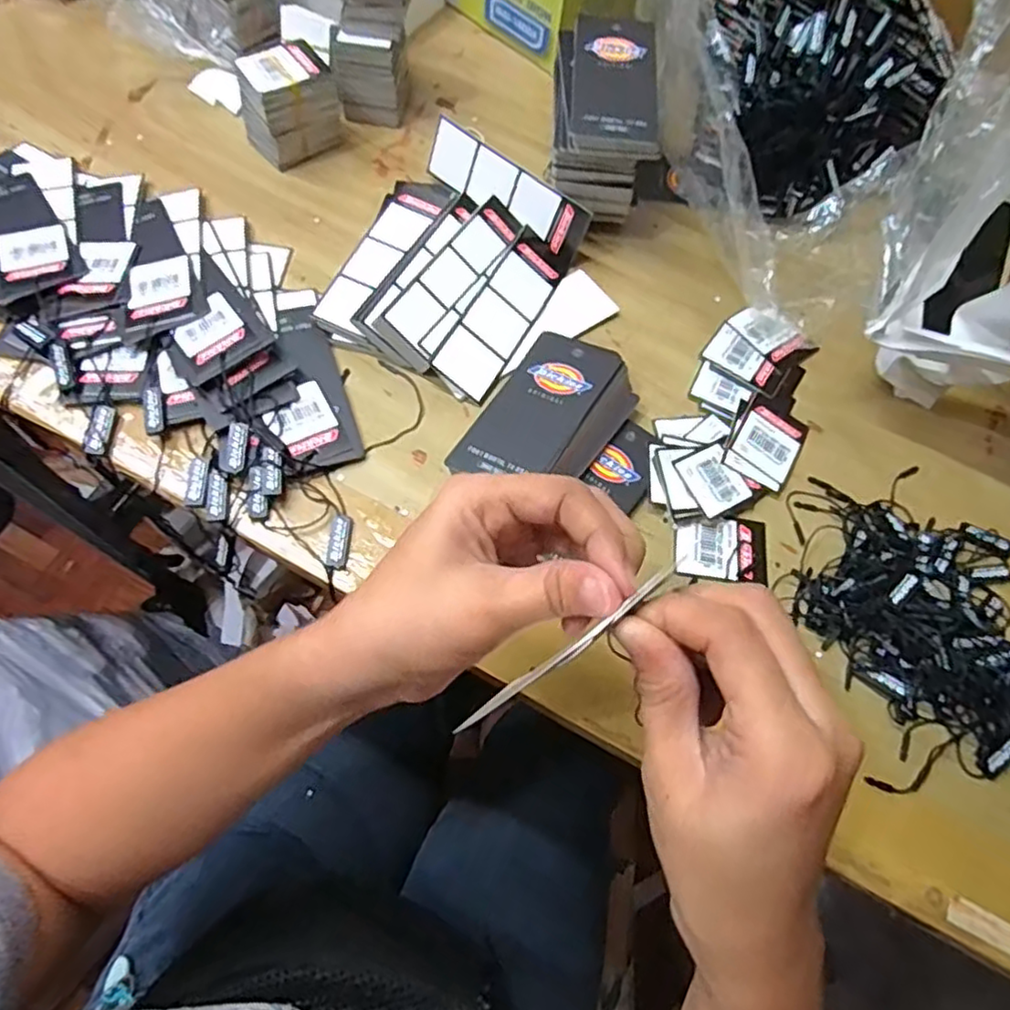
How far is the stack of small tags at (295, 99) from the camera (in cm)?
42.9
